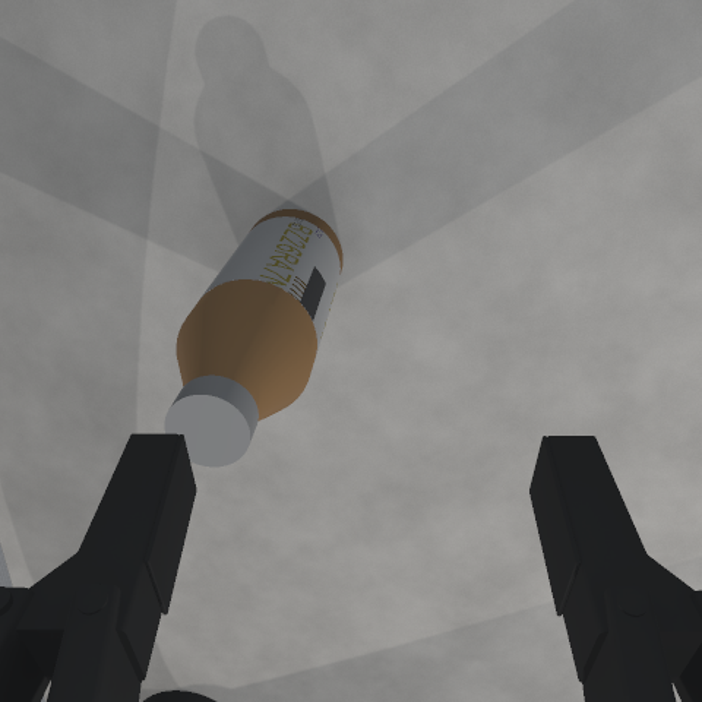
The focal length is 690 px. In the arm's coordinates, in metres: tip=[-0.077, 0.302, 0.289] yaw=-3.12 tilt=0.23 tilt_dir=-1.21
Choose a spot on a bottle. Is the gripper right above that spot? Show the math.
Bottle: at (255, 335)
Going straight down, the gripper lands at: (401, 176)
Gap right in the picture ≈ -0.051 m
Gap up in the picture ≈ -0.029 m
Picture right, in the arm's axes = (cos(yaw), sin(yaw)) = (cos(-3.12), sin(-3.12)) = (-1.000, -0.022)
Picture up, in the arm's axes = (-sin(yaw), cos(yaw)) = (0.022, -1.000)
Move = gap right × picture right + gap up × picture up = -0.051 × (-1.000, -0.022) + (-0.029) × (0.022, -1.000) = (0.050, 0.030) m
Goal = tip + move = (-0.077, 0.302) + (0.050, 0.030) = (-0.027, 0.332) m
Length of the move = √(0.050² + 0.030²) = 0.058 m
Lined up (within 0.02 m)? 0.058 ≥ 0.02, so no
